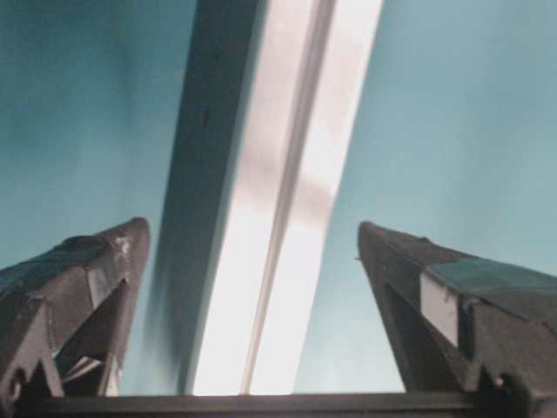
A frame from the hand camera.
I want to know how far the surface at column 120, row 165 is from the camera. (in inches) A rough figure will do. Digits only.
8
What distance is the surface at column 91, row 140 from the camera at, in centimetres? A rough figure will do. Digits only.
21
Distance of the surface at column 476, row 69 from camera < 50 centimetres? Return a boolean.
true
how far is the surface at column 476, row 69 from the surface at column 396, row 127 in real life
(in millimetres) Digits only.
38
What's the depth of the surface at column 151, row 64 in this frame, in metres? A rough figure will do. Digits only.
0.20
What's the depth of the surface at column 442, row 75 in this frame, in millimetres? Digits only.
214
